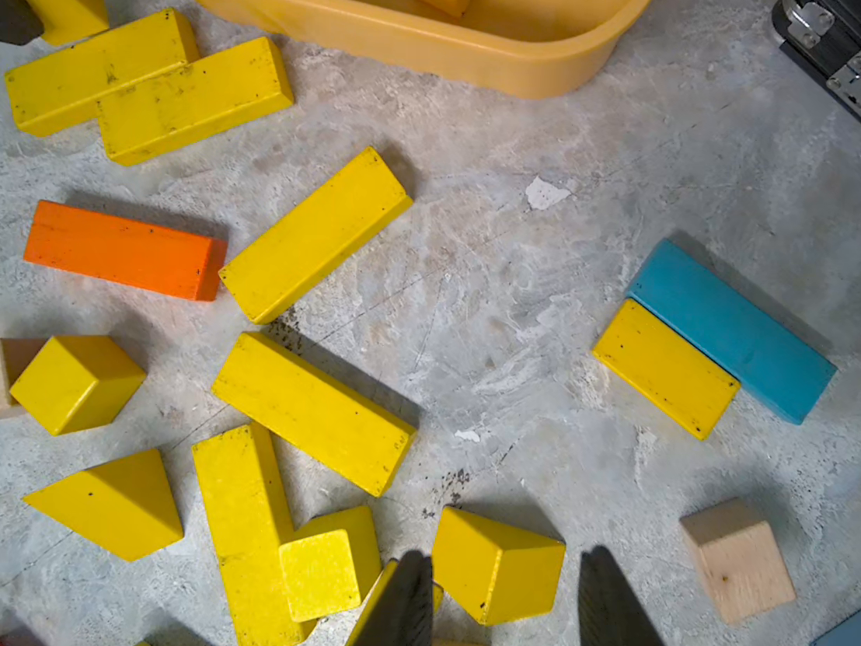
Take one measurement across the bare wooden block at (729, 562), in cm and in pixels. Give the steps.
Actual size ≈ 3.2 cm
Edges: (699, 574), (776, 544)
Size in the image = sqrt((776 - 699)^2 + (574 - 544)^2) = 83 px
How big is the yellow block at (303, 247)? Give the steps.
Actual size ≈ 8.9 cm
Edges: (237, 302), (391, 174)
Size in the image = sqrt((391 - 237)^2 + (302 - 174)^2) = 200 px
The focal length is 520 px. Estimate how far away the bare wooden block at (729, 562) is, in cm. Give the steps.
Depth = focal length * actual size / size in the image = 520 * 3.2 / 83 = 20.0 cm
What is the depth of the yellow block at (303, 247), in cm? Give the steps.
Depth = focal length * actual size / size in the image = 520 * 8.9 / 200 = 23.1 cm
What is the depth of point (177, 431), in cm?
24.7
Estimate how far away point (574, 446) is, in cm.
24.1
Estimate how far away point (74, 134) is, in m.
0.27
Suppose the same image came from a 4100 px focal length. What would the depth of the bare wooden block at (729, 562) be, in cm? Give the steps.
Depth = focal length * actual size / size in the image = 4100 * 3.2 / 83 = 158.1 cm
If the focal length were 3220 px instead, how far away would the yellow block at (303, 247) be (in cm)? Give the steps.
Depth = focal length * actual size / size in the image = 3220 * 8.9 / 200 = 143.3 cm
